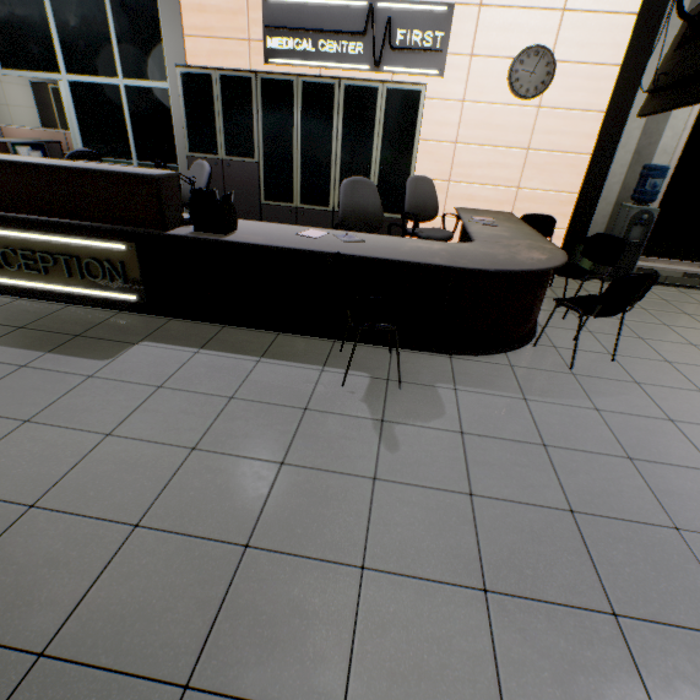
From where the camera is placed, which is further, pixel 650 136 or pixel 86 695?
pixel 650 136

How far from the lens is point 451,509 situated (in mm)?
1907

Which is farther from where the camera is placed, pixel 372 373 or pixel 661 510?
pixel 372 373

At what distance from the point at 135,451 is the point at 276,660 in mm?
1303

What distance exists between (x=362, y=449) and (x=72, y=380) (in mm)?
1992

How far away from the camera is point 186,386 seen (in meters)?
2.66

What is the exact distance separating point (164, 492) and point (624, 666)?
198cm

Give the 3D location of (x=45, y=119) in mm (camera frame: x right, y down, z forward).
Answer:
(-8431, -6374, 11119)

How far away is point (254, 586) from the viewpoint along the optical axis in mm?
1513

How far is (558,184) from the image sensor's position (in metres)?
5.67

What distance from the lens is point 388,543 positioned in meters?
1.72

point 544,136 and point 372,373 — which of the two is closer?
point 372,373

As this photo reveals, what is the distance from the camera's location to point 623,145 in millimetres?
5341

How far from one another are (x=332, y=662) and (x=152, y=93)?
736 centimetres

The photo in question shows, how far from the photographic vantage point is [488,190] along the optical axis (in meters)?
5.85

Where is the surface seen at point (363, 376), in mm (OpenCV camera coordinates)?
(102, 207, 2939)

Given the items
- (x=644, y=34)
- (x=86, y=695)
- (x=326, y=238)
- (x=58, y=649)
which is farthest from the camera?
(x=644, y=34)

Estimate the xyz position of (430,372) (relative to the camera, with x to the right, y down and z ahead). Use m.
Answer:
(0.64, 0.18, 3.08)

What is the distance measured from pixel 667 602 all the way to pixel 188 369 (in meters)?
2.92

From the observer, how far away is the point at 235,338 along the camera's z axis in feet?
10.9

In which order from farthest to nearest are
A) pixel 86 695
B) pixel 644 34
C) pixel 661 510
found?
pixel 644 34 > pixel 661 510 > pixel 86 695

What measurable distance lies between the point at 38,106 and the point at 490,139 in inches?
488

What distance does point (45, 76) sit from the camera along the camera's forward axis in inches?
240
